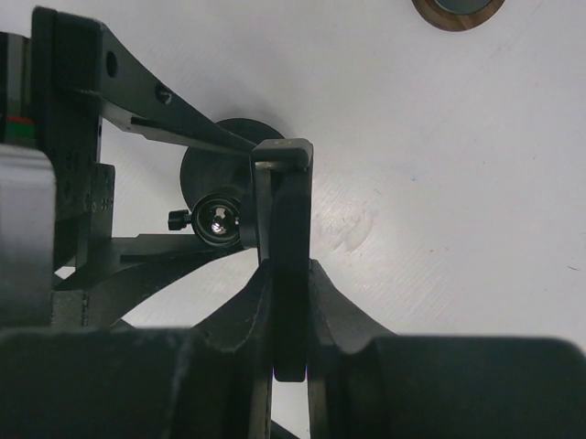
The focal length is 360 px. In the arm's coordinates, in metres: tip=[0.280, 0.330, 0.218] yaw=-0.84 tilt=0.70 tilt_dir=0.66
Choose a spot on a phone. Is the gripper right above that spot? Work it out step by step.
Phone: at (291, 206)
Going straight down, the gripper lands at: (290, 266)
Error right in the picture ≈ -0.001 m
Error up in the picture ≈ 0.029 m
Picture right, in the arm's axes = (cos(yaw), sin(yaw)) = (cos(-0.84), sin(-0.84)) = (0.667, -0.745)
Picture up, in the arm's axes = (-sin(yaw), cos(yaw)) = (0.745, 0.667)
Move = error right × picture right + error up × picture up = -0.001 × (0.667, -0.745) + 0.029 × (0.745, 0.667) = (0.021, 0.020) m
Target = tip + move = (0.280, 0.330) + (0.021, 0.020) = (0.301, 0.350) m
Distance to move = √(0.021² + 0.020²) = 0.029 m
Lined up (within 0.02 m)? 0.029 ≥ 0.02, so no
